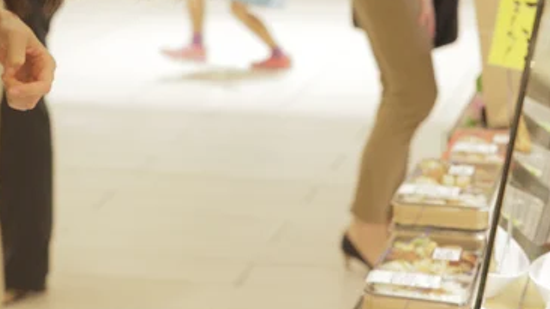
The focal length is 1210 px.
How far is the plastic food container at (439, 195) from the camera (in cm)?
233.6
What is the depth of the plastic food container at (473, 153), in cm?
280.1
